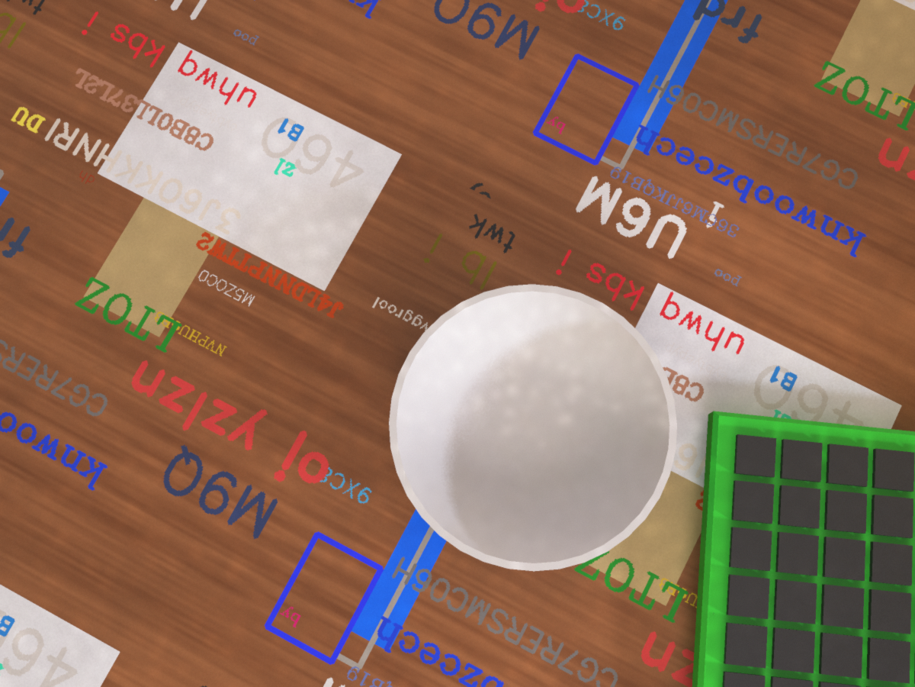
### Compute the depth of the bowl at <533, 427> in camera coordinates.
48.3 cm.

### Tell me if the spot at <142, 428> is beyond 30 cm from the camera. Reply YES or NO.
YES.

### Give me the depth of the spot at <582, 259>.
50.2 cm.

